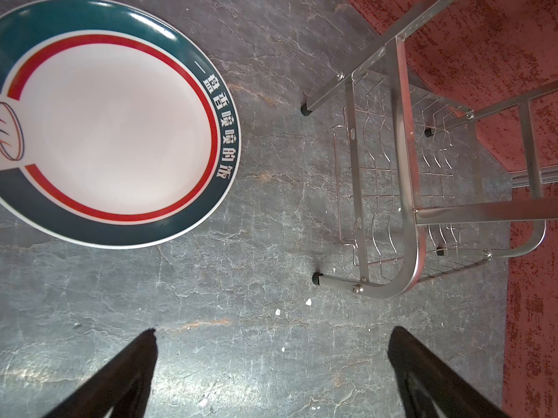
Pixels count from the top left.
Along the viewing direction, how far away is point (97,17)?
about 196 millimetres
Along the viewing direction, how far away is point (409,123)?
about 211 millimetres
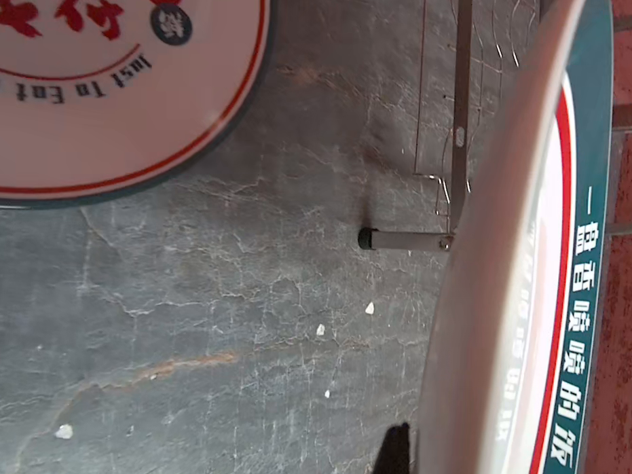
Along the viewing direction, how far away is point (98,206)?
about 243 millimetres
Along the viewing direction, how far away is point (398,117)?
about 364 millimetres
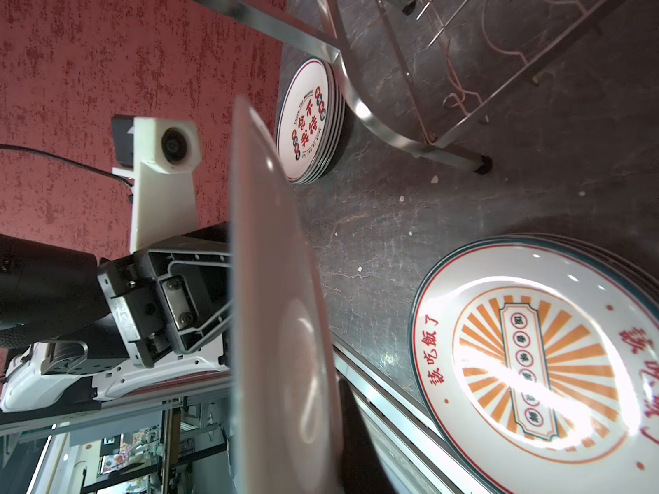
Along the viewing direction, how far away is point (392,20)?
about 377 millimetres
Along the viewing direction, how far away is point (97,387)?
about 365 millimetres
